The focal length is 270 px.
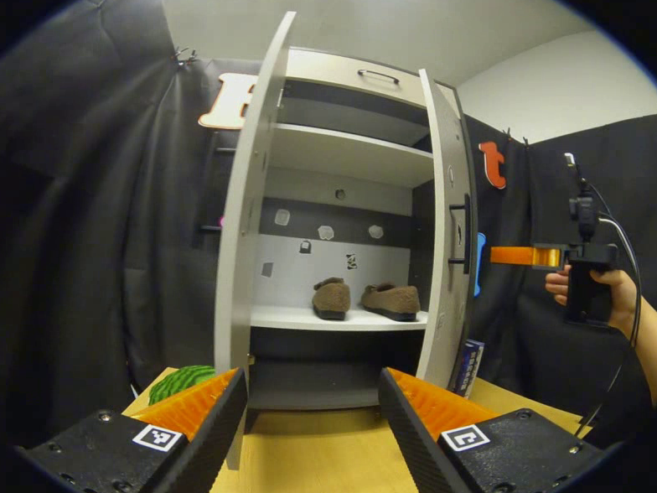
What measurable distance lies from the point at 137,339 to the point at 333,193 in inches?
31.38

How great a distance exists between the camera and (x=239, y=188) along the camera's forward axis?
0.740 feet

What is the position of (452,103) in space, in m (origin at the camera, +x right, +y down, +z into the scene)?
(0.350, -0.450, 0.585)

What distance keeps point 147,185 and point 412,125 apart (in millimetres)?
853

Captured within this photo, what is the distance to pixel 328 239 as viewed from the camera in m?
0.772

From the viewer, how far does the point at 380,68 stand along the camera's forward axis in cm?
57.0

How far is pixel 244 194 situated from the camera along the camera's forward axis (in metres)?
0.231

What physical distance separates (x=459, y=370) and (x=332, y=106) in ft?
2.719

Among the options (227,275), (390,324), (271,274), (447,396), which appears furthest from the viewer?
(271,274)

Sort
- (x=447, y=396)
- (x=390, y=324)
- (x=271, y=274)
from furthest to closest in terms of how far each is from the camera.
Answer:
(x=271, y=274), (x=390, y=324), (x=447, y=396)

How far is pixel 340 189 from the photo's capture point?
79.2cm

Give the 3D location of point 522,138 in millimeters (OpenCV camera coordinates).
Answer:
(948, -596, 941)

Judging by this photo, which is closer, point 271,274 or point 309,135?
point 309,135

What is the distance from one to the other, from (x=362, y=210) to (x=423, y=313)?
390mm

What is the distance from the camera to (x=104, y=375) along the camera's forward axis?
0.469 meters

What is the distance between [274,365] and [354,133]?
2.754 feet

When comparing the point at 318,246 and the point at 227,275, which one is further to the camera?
the point at 318,246

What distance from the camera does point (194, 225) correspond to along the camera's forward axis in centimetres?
76.9

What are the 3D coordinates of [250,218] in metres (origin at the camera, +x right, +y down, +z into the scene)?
(-0.087, -0.036, 0.288)

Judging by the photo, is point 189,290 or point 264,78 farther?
point 189,290

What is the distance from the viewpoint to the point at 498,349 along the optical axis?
847 millimetres

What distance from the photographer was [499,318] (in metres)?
0.850

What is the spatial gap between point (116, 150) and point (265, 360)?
2.740 ft
